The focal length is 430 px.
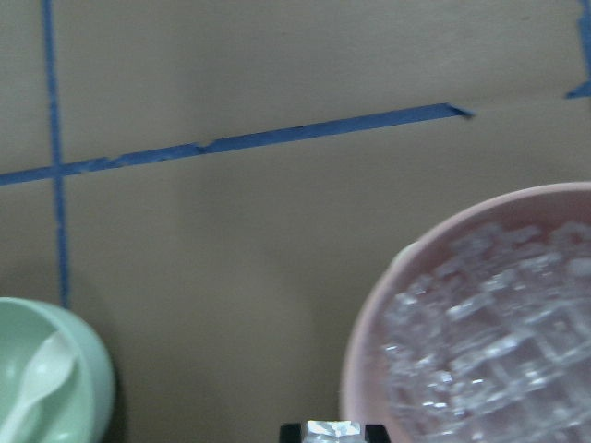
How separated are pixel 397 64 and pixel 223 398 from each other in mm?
266

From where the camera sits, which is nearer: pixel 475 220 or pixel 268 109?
pixel 475 220

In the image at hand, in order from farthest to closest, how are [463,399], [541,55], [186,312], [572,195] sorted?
[186,312] > [541,55] > [463,399] > [572,195]

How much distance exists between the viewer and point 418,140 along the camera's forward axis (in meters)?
0.29

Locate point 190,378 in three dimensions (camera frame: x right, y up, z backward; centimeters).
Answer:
(-7.8, -11.7, -31.4)

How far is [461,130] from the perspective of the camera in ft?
0.92

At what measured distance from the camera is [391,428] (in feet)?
0.75

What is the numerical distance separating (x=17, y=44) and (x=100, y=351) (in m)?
0.28

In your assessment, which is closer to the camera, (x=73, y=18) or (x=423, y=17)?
(x=423, y=17)

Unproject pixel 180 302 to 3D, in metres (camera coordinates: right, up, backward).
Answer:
(-0.087, -0.061, -0.319)

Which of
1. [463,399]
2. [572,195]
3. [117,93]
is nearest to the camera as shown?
[572,195]

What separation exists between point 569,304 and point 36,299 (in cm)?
37.3

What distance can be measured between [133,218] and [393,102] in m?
0.21

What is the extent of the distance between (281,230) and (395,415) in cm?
14.0

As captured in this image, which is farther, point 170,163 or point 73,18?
point 73,18

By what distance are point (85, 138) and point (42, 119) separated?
4.7 cm

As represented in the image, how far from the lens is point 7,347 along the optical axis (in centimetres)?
33.0

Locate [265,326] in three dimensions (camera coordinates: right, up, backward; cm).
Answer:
(-2.2, -7.6, -30.4)

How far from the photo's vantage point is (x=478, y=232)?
0.706ft

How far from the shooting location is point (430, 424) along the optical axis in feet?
0.74

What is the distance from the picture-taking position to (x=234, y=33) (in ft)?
1.05

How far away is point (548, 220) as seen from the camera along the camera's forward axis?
20.8 cm

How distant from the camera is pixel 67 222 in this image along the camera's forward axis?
1.130 feet
